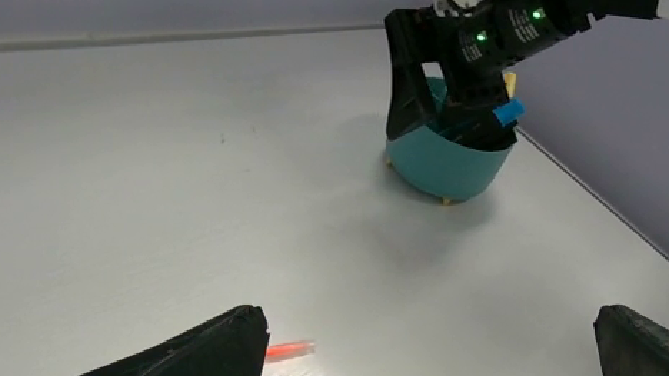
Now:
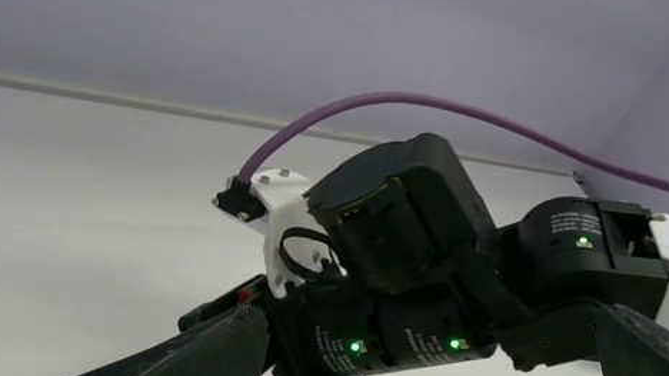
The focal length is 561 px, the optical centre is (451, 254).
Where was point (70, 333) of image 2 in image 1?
out of view
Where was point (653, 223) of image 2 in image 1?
moved
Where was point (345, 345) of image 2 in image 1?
moved
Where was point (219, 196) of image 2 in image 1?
moved
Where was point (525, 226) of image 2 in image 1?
moved
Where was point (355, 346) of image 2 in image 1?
moved
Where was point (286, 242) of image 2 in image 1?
moved
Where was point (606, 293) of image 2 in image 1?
moved
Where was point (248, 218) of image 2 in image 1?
moved
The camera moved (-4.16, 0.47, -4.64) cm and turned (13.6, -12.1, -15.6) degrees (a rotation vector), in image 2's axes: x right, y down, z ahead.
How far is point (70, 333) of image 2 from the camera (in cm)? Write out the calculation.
In image 1: out of view, so can't triangulate
Depth ≈ 42.6 cm
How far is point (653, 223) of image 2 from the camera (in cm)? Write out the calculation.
In image 1: it moved, so can't triangulate
Depth ≈ 28.9 cm
